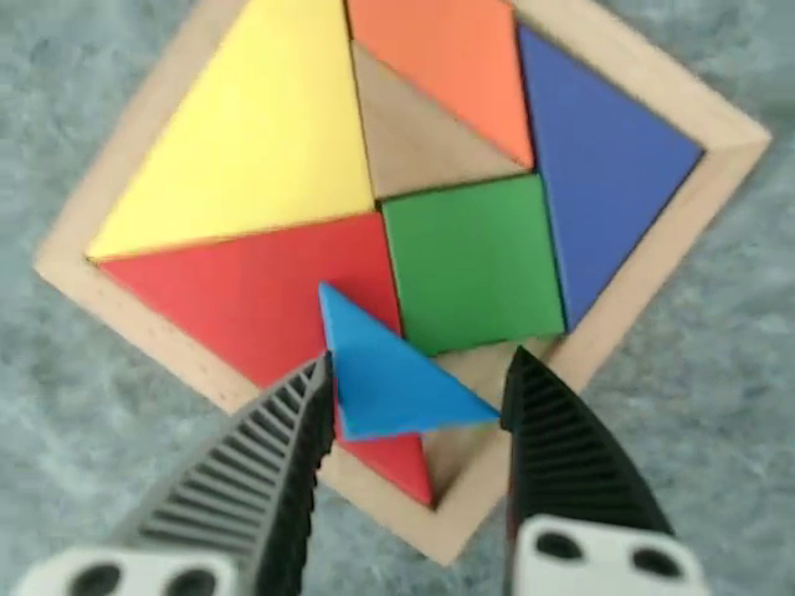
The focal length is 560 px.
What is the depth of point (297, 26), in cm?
11.9
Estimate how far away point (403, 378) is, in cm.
11.8
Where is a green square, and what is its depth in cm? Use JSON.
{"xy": [472, 261], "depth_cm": 12.1}
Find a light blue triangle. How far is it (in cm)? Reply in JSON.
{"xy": [386, 386], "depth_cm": 11.9}
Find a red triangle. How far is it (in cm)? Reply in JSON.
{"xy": [250, 299], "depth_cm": 12.4}
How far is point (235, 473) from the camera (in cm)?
8.9
